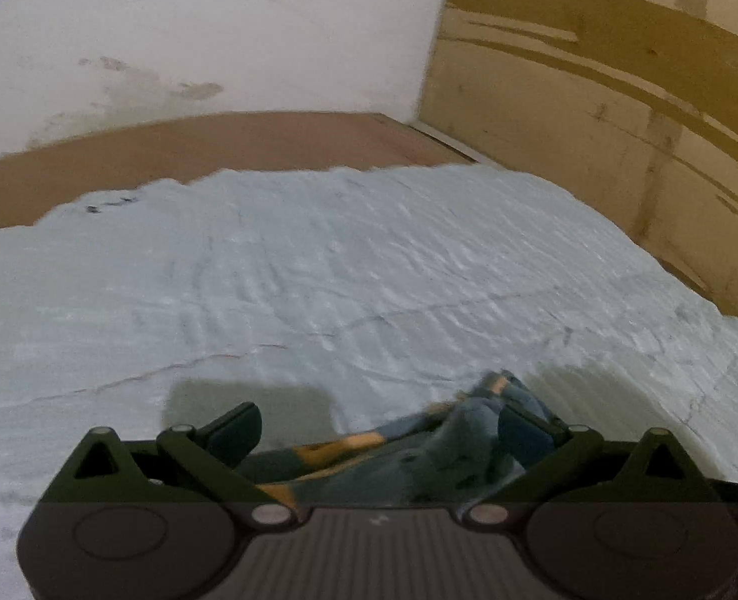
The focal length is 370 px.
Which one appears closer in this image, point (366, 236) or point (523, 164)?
point (366, 236)

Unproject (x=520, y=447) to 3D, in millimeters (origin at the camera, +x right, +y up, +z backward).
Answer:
(52, -50, -113)

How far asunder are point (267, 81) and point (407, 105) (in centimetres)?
53.9

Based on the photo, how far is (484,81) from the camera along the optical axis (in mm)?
969

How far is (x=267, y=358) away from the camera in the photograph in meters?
0.241

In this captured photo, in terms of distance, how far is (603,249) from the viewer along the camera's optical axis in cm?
47.5

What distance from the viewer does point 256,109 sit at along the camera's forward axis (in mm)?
1065

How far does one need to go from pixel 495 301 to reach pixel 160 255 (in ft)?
1.025

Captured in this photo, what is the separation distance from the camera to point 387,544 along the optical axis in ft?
0.160

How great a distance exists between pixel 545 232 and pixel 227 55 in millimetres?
1046

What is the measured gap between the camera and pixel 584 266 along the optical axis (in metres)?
0.426

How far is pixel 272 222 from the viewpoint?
0.361 meters

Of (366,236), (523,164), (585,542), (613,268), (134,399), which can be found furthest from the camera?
(523,164)

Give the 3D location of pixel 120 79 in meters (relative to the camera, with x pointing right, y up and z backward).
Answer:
(-0.751, 0.675, -0.782)

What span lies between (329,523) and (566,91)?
102.2cm

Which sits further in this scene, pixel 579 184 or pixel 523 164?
pixel 523 164

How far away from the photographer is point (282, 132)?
869 millimetres

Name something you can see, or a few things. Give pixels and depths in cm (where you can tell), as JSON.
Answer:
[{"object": "bed", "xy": [378, 270], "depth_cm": 32.4}, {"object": "pants", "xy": [428, 451]}]
